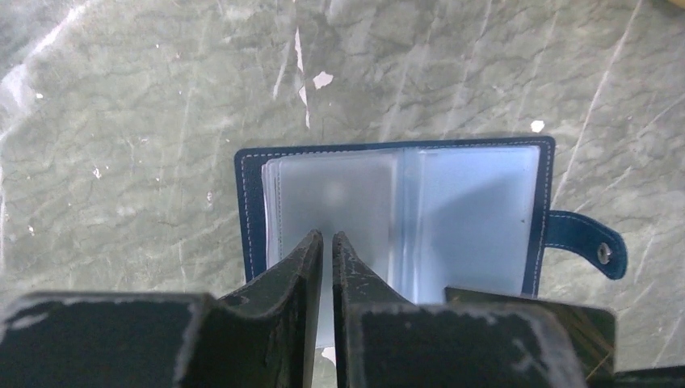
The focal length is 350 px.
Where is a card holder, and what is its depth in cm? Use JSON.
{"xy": [436, 205], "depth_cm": 17.0}
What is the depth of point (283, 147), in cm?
15.7
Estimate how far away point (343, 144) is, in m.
0.162
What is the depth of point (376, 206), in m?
0.167
